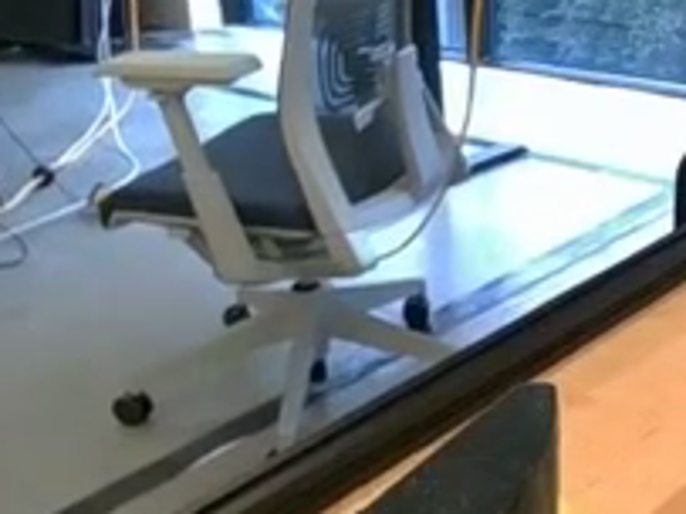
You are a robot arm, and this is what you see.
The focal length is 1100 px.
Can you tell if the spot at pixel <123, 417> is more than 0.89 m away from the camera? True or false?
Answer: True
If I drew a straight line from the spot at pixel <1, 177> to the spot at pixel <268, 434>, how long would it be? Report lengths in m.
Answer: 1.84
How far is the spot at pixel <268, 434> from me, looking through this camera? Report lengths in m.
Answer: 2.12
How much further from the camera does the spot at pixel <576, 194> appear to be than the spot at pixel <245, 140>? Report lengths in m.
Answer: 1.12
